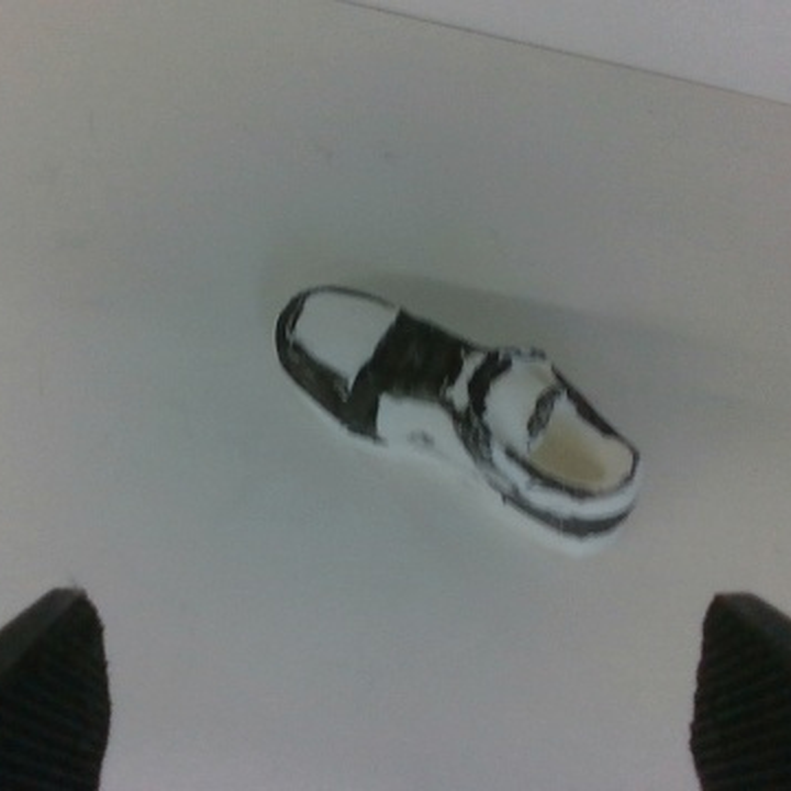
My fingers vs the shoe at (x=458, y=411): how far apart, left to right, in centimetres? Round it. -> right 3 centimeters
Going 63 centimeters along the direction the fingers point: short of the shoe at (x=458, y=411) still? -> no
